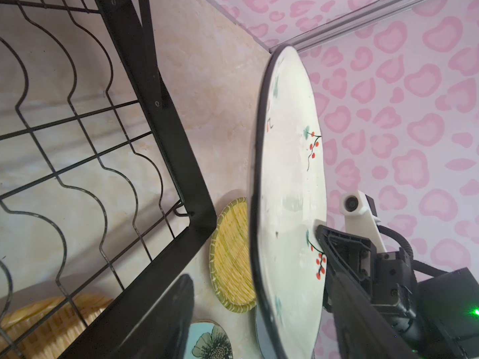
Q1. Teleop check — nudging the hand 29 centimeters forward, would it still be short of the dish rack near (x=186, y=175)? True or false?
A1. false

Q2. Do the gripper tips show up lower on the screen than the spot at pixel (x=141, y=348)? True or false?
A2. false

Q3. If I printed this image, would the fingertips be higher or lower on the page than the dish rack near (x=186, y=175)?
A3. lower

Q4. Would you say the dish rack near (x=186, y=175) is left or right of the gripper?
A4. left

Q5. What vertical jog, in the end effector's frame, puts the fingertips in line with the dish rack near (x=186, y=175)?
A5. down: 5.3 centimeters

